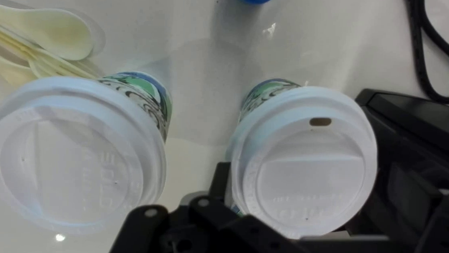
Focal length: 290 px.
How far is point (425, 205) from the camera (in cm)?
12.7
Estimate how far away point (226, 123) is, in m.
0.28
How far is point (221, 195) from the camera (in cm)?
12.4
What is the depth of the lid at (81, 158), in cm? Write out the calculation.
Real span ~ 8.4 cm
Edges: (81, 79), (81, 233)
Apparent span = 233 - 79 = 154 px
Depth = focal length * real span / apparent span = 290 * 8.4 / 154 = 15.8 cm
